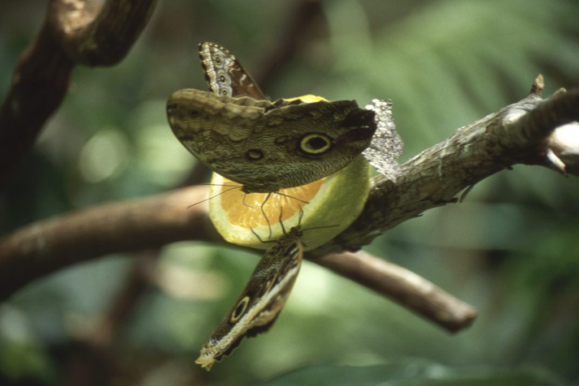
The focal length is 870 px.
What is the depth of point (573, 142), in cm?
39.8
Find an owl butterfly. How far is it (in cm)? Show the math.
Position in the image: (266, 130)
Endpoints: (167, 109), (361, 151)
Span in pixels = √((361 - 167)² + (151 - 109)²) = 198 px
Real span ≈ 9.0 cm
Distance from the camera = focal length × real span / span in pixels = 870 × 9.0 / 198 = 39.5 cm
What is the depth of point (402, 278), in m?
0.564
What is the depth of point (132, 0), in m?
0.458
